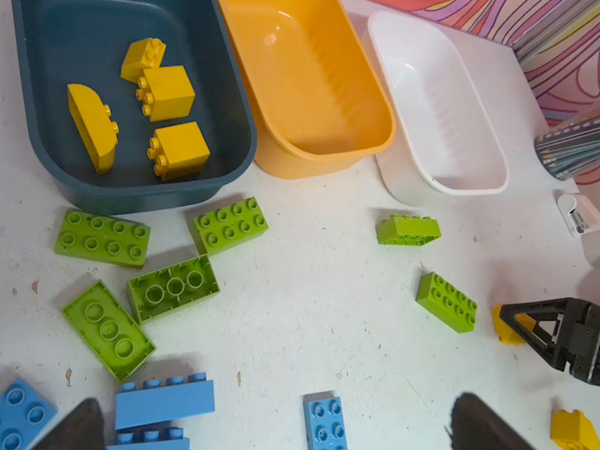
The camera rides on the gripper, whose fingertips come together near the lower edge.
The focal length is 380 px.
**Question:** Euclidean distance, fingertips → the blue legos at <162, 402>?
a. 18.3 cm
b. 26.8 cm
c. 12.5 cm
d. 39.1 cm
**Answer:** a

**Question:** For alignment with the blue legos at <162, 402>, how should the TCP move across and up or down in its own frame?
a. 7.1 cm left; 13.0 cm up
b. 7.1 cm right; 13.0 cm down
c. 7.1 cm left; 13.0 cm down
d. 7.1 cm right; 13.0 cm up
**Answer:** c

